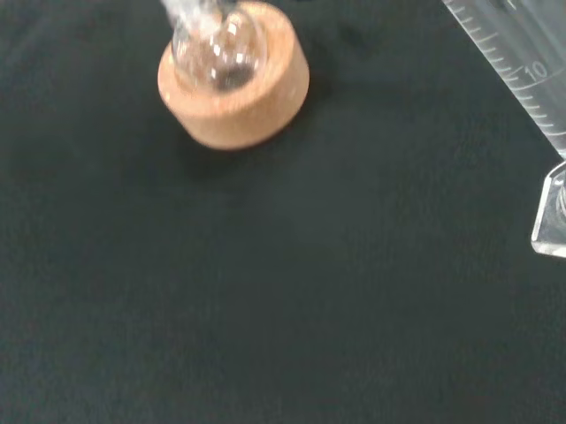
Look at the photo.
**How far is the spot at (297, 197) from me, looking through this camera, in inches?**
10.7 inches, roughly.

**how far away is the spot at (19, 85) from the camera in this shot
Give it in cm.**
Depth: 38.0 centimeters.

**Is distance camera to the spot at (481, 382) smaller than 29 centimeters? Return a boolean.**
True

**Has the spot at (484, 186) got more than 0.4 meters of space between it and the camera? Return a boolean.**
False

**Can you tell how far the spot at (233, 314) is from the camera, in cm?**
Depth: 25.3 centimeters.

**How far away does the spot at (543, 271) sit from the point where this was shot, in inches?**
It's 8.7 inches away.

